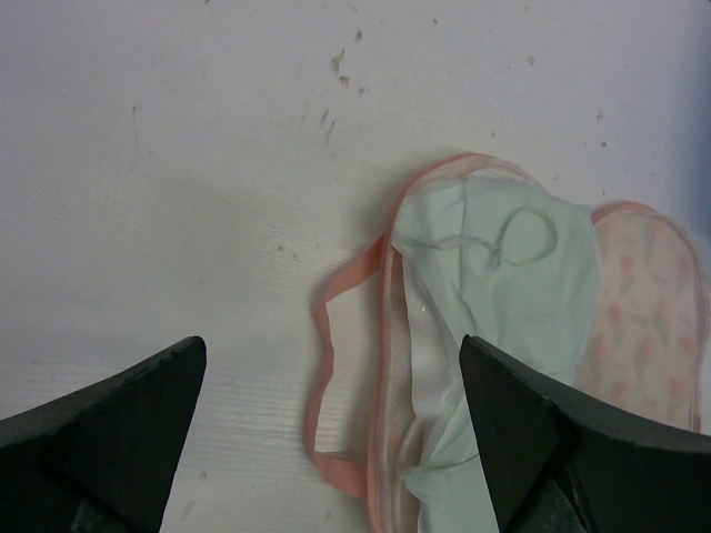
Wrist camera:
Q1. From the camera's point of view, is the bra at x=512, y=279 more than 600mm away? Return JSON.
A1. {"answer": false}

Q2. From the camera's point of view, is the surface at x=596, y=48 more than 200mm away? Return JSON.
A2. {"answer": true}

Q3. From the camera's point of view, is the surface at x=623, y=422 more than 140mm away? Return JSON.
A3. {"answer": false}

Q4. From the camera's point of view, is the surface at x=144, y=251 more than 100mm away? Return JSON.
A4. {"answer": true}

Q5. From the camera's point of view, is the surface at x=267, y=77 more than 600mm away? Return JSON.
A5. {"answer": false}

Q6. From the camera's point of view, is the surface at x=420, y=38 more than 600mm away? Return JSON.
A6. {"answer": false}

